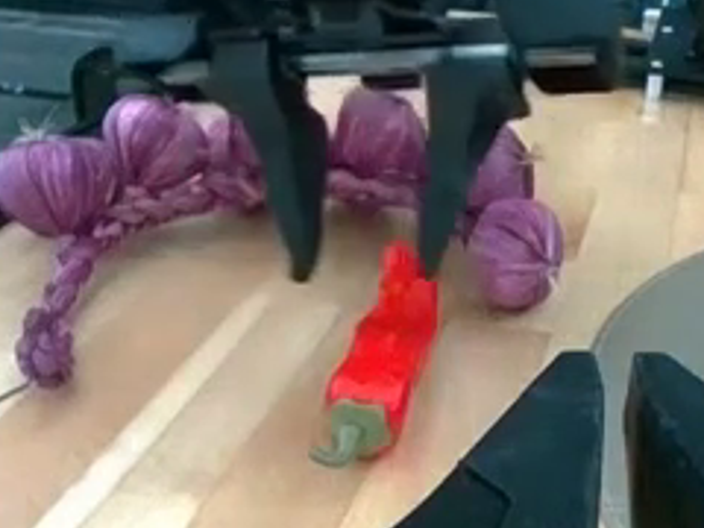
Distance of the spot at <321, 306> from camera < 20 cm? Return a boolean.

false

Tell me how much more distant the spot at <693, 247> is than the spot at <57, 441>. Tell me briefly.

The spot at <693, 247> is 12.1 cm farther back.

Depth of the spot at <174, 453> from the viewer? Tell me briefly.

That's 38.6 cm.

Would you say the spot at <101, 500> is behind the spot at <242, 303>, depth-wise, from the camera's view? Return a boolean.

false

